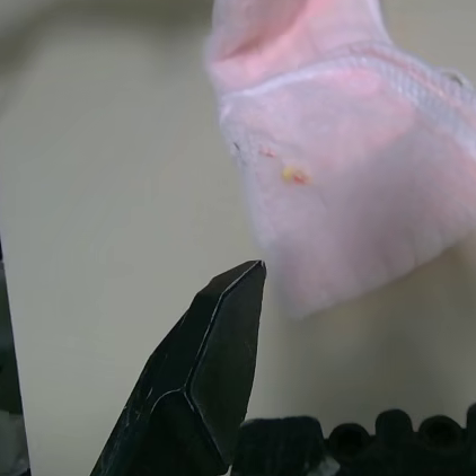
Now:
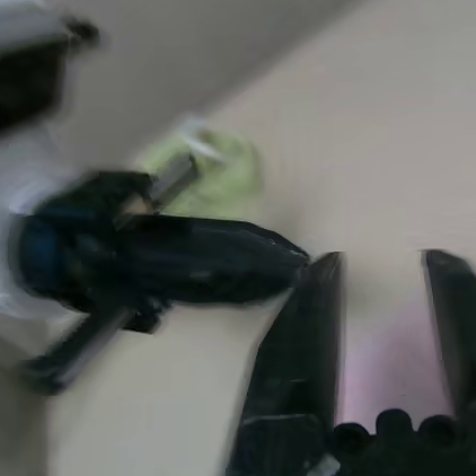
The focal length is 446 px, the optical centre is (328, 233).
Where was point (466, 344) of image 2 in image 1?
on the gripper
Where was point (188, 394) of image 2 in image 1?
[164, 77]
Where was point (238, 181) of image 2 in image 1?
out of view
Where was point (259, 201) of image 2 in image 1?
out of view
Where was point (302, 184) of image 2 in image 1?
out of view
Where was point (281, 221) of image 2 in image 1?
out of view
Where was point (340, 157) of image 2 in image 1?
out of view
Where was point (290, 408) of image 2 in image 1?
on the gripper
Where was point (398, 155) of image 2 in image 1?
out of view
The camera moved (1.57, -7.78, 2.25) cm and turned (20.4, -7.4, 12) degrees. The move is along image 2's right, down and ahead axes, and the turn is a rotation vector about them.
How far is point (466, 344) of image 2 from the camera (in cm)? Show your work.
Same point in image 1: it moves with the camera, so can't triangulate
Depth ≈ 8.5 cm
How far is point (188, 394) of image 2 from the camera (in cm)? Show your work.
Same point in image 1: (164, 77)
Lens distortion: small
With the camera's turn undone = (164, 77) rotated by (-20.4, 7.4, -12) degrees = (222, 272)
Shift in y = 272 - 394 = -122 px
Pixels from centre = 272 - 233 = 39 px
Depth = (focal length × move down - pixels from centre × move ahead) / shift = (446 × (-7.78) - 39 × 2.25) / (-122) = (-3469.88 - 87.75) / (-122) = -3557.63 / (-122) = 29.2 cm
